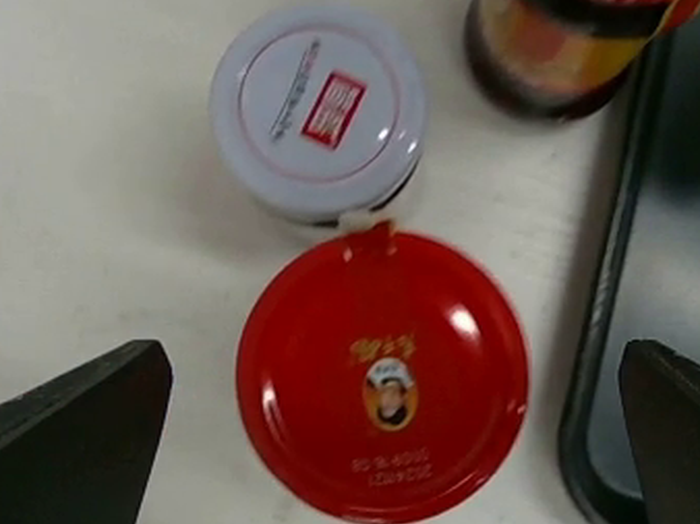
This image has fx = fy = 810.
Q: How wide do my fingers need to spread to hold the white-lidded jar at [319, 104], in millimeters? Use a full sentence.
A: Side to side, the width of the white-lidded jar at [319, 104] is about 60 millimeters.
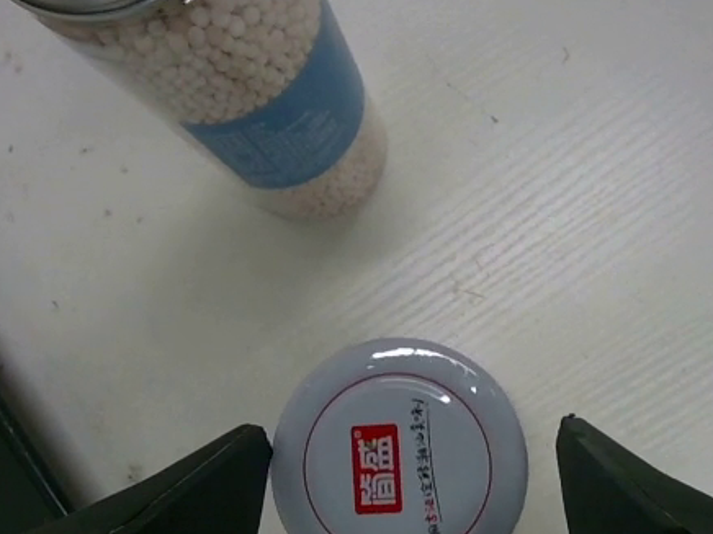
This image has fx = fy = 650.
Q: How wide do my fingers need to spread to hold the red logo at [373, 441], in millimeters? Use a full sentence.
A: Side to side, the width of the red logo at [373, 441] is about 10 millimeters.
